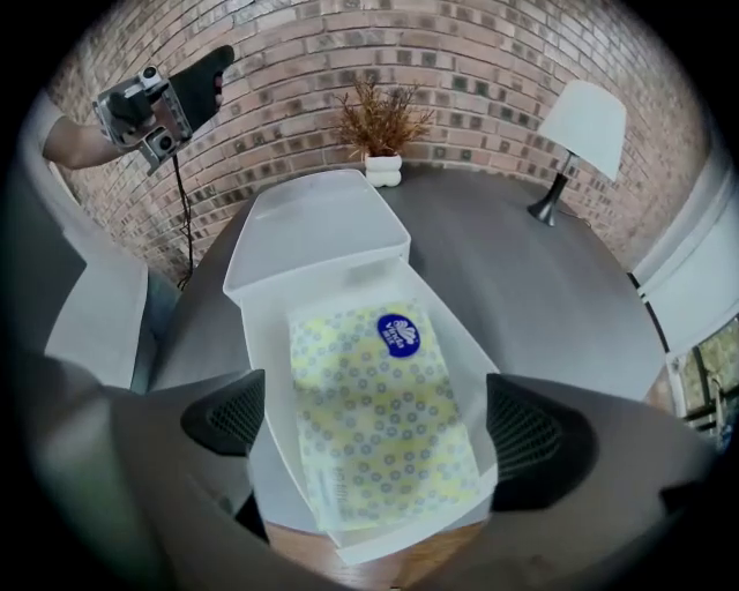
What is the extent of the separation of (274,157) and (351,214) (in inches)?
22.30

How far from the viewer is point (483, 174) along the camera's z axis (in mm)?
512

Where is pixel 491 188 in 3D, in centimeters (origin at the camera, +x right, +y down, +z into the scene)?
(37.5, -33.0, 44.2)

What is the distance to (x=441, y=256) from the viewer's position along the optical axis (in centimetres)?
27.3

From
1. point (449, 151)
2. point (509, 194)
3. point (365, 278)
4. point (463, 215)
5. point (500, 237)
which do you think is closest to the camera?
point (365, 278)

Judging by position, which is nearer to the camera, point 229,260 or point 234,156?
point 229,260

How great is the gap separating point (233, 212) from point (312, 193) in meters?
0.692

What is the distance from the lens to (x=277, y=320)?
0.599 feet

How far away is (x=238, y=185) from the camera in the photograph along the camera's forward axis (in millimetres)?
530

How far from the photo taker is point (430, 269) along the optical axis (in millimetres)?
258

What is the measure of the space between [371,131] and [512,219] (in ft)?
1.298

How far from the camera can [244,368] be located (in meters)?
0.179

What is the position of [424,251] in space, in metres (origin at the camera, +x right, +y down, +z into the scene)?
(0.086, -0.070, 0.281)

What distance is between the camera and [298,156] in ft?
1.596

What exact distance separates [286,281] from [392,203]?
31.2 centimetres

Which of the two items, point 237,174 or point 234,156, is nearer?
point 234,156

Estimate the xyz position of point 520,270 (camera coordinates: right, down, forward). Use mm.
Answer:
(262, -39, 255)

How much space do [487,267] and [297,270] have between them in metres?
0.283

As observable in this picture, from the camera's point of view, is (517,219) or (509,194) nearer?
(517,219)

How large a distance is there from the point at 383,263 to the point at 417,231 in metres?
0.170

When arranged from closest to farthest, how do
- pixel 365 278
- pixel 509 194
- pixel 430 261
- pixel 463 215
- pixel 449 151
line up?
1. pixel 365 278
2. pixel 430 261
3. pixel 463 215
4. pixel 509 194
5. pixel 449 151

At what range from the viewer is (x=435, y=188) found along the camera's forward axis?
0.419m

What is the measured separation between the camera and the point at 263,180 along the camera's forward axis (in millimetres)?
538
